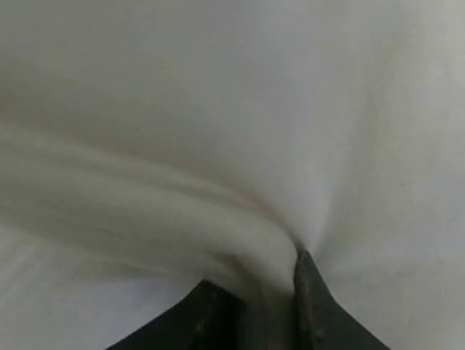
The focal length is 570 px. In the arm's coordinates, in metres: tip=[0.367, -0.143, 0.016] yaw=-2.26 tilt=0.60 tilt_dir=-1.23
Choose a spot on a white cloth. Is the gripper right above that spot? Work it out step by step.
White cloth: at (332, 35)
Spot straight below the gripper: (265, 262)
Error right in the picture: about 0.018 m
Error up in the picture: about 0.057 m
Picture right, in the arm's axes = (cos(yaw), sin(yaw)) = (cos(-2.26), sin(-2.26)) = (-0.636, -0.772)
Picture up, in the arm's axes = (-sin(yaw), cos(yaw)) = (0.772, -0.636)
Move = error right * picture right + error up * picture up = 0.018 * (-0.636, -0.772) + 0.057 * (0.772, -0.636) = (0.033, -0.050) m
New position = tip + move = (0.367, -0.143) + (0.033, -0.050) = (0.400, -0.193) m
Length of the move = sqrt(0.033^2 + (-0.050)^2) = 0.060 m
Lined up (within 0.02 m)? 0.060 >= 0.02, so no
